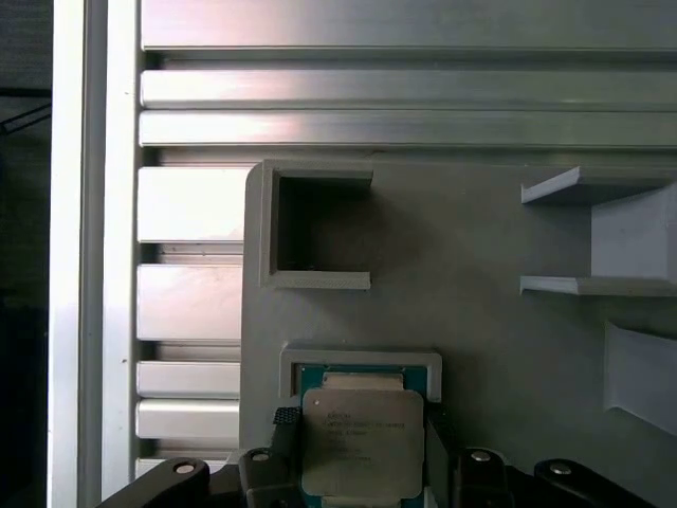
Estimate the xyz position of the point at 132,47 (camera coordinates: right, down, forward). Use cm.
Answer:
(-8.4, -8.8, 17.2)

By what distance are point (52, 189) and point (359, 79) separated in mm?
134

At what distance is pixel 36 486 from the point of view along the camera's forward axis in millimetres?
1019

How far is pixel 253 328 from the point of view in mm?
163

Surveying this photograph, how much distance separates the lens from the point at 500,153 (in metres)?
0.17

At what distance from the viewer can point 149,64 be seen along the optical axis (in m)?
0.18

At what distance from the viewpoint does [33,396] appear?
39.65 inches

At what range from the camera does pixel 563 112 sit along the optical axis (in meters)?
0.17

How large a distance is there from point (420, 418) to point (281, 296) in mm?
67

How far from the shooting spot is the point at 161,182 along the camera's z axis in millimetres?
172

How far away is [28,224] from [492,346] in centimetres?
121.5

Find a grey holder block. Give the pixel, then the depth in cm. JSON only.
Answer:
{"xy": [488, 319], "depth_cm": 16.2}

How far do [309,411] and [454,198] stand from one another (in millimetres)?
96

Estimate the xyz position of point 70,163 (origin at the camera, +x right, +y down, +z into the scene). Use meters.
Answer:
(-0.110, -0.039, 0.172)

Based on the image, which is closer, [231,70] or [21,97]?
[231,70]

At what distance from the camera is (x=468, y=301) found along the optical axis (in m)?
0.16

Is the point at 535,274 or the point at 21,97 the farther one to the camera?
the point at 21,97
